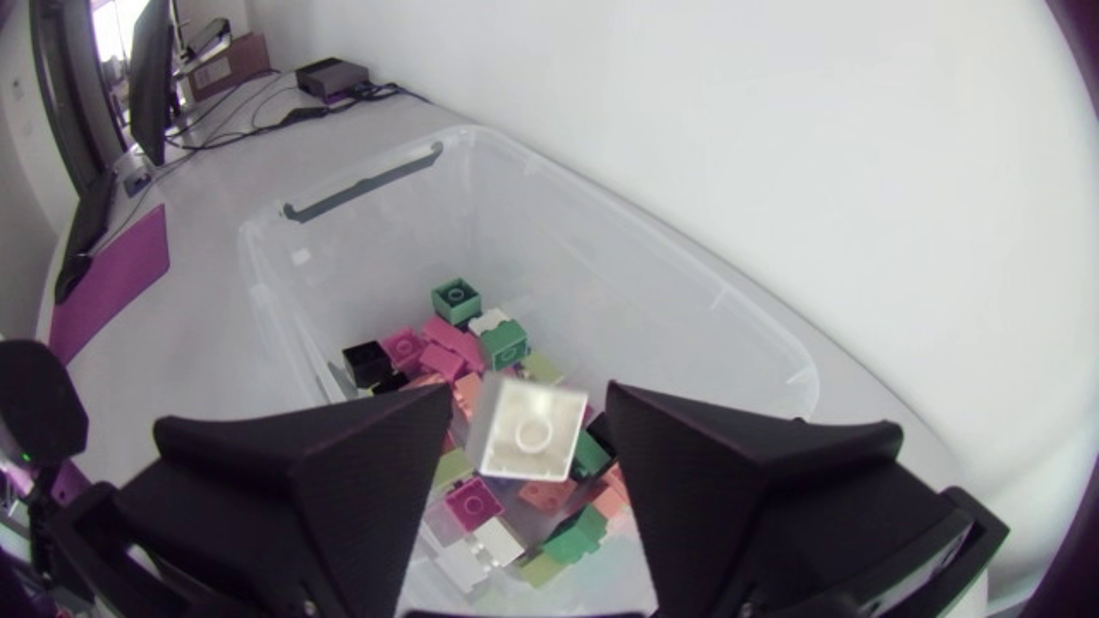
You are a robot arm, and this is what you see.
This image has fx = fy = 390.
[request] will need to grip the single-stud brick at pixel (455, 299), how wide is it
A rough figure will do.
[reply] It's about 4 centimetres across.
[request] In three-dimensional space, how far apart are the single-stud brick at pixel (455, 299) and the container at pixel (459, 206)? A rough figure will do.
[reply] Approximately 8 centimetres.
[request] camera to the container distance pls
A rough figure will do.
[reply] 30 centimetres, roughly.
